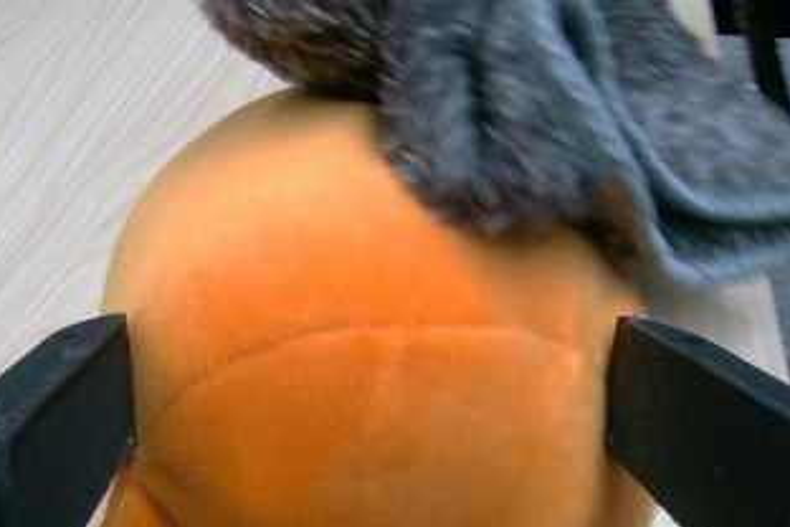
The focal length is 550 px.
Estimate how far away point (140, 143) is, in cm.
27.3
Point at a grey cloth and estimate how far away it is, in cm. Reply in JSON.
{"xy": [565, 120], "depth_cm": 8.1}
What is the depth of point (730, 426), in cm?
6.7
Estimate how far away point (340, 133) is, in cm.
9.2
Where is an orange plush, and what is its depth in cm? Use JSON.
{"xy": [368, 467], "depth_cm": 7.9}
